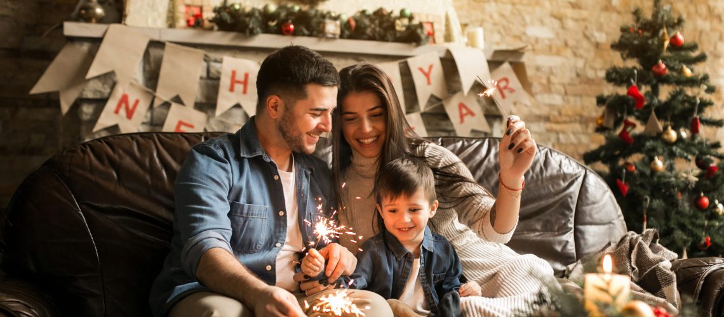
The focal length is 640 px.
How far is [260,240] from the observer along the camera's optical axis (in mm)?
1789

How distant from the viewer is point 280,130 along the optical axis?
1880 mm

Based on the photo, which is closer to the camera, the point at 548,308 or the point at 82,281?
the point at 548,308

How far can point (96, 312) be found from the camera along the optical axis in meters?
1.87

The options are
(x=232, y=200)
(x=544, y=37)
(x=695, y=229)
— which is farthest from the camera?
(x=544, y=37)

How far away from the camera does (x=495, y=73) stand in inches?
159

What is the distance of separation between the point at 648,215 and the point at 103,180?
2.94 metres

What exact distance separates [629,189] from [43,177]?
3.02 metres

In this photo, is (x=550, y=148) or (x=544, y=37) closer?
(x=550, y=148)

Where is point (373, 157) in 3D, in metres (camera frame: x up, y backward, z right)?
(0.00, -2.09, 0.04)

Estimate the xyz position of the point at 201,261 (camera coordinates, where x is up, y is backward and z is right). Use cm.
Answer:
(-25, -154, -39)

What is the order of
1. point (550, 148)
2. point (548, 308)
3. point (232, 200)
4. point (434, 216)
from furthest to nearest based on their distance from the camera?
point (550, 148) → point (434, 216) → point (232, 200) → point (548, 308)

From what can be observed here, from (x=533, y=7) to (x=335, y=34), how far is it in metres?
1.79

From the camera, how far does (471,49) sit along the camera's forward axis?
3920mm

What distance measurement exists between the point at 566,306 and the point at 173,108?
2.78m

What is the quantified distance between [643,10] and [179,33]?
350 cm

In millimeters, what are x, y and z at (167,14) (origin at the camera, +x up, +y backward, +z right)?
(831, -3674, -1116)

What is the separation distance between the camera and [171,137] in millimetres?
2188

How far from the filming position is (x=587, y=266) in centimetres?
233

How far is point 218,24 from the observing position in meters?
3.56

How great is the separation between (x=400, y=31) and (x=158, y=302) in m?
2.55

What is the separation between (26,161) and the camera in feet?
12.7

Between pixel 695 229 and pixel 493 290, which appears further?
pixel 695 229
